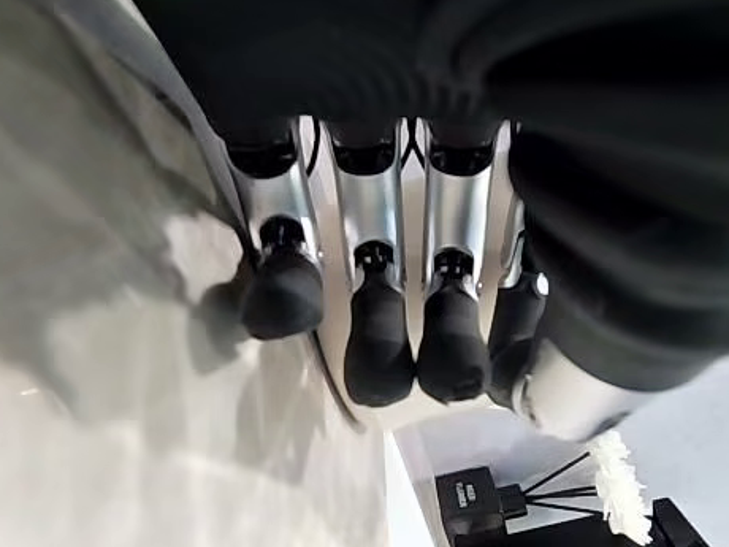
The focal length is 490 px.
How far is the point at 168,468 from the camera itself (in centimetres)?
6.7

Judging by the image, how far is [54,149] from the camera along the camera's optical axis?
7.1 centimetres

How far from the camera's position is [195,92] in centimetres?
8.0

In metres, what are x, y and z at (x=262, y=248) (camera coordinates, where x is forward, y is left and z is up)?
(0.121, 0.024, 0.005)

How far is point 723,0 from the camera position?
38mm

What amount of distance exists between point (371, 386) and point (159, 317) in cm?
5.0

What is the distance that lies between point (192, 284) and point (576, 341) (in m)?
0.066

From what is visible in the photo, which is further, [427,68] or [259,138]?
[259,138]

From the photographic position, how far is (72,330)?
0.060 meters

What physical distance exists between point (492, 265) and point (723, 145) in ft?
0.320

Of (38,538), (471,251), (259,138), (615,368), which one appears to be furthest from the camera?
(471,251)

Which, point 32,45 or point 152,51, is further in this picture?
point 152,51

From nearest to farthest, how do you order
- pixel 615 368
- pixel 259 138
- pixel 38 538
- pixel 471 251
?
pixel 38 538 → pixel 615 368 → pixel 259 138 → pixel 471 251

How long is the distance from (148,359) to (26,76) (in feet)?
0.128

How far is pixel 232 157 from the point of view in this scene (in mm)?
111

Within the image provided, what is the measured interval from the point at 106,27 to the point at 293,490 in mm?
95

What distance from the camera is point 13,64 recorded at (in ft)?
0.229

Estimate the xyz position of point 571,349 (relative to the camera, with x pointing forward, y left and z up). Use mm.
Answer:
(74, -32, -12)

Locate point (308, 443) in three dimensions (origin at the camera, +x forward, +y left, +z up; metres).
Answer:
(0.129, 0.015, -0.045)

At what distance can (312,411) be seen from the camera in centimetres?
14.2

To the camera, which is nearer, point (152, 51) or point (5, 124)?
point (5, 124)

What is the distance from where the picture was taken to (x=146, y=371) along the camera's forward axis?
0.227 ft

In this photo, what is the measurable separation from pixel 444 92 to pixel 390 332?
68 millimetres
